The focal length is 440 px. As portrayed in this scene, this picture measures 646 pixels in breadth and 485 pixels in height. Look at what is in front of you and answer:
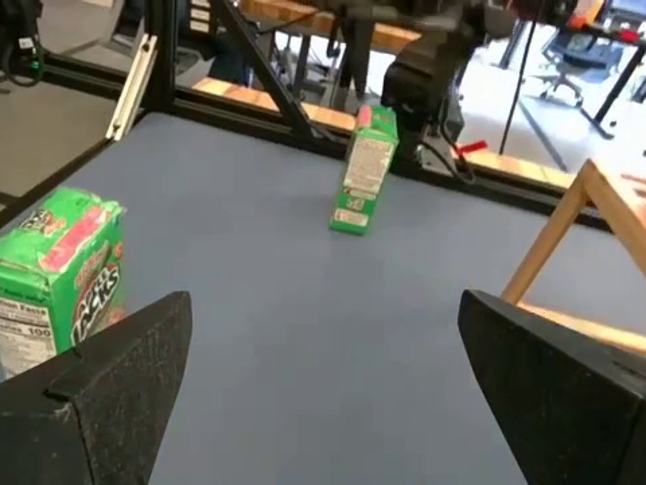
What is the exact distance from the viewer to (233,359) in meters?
0.337

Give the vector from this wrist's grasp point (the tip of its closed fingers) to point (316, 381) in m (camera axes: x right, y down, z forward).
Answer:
(-0.008, 0.089, 0.229)

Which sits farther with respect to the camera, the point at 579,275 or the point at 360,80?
the point at 579,275

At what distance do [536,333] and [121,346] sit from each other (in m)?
0.075

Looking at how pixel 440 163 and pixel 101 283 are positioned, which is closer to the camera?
pixel 101 283

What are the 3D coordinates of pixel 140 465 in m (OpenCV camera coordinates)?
(-0.033, 0.040, 0.076)

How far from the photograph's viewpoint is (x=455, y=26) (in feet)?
1.388

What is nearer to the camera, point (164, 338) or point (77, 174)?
point (164, 338)

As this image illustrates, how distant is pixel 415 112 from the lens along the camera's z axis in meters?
0.603

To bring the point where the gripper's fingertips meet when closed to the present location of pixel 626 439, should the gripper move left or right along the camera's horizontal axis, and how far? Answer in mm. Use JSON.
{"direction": "right", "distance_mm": 40}

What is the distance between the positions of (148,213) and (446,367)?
32.4 cm

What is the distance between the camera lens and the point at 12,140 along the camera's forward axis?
6.719 feet

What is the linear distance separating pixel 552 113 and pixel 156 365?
470.8cm

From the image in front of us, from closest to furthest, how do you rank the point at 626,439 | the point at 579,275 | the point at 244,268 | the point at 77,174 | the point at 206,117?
the point at 626,439 < the point at 244,268 < the point at 77,174 < the point at 579,275 < the point at 206,117

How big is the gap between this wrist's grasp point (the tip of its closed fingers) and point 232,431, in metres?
0.223

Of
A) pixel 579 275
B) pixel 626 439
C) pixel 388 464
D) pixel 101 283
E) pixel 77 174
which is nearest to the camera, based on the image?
pixel 626 439

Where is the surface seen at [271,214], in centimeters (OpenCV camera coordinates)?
(-5.9, -3.1, 49.4)

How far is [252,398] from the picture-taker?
315 mm

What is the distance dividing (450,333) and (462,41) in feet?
0.905

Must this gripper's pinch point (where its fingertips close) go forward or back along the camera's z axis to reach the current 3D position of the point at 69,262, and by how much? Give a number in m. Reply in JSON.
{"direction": "forward", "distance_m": 0.103}

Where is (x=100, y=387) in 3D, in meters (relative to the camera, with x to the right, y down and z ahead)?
(-0.033, 0.021, 0.062)

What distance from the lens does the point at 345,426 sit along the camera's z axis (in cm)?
31.7

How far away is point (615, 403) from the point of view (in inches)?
2.62

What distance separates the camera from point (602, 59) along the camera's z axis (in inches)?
159.97

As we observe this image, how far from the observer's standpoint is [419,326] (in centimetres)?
41.2

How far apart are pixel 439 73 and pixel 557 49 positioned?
4.457 metres

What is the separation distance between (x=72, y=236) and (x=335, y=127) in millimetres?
528
